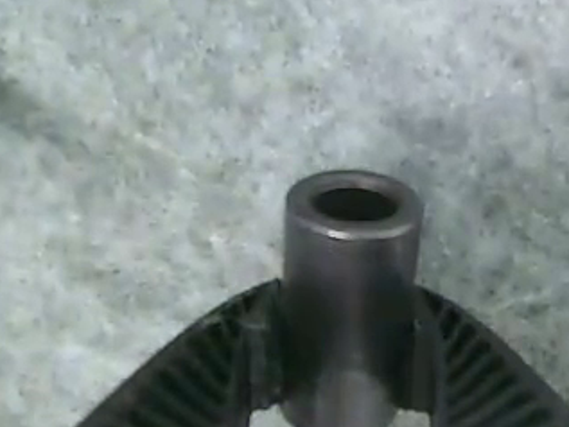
(1) How much more remote from the camera is the surface at [431, 149] than the black sleeve located at [347, 287]?
Solution: 0.027 metres
(2) Depth reading at the surface at [99, 20]?
Solution: 0.139 metres
(3) depth of the surface at [24, 375]
Solution: 0.145 metres
(4) I'd like the distance from the camera to the surface at [112, 171].
Solution: 0.141 metres
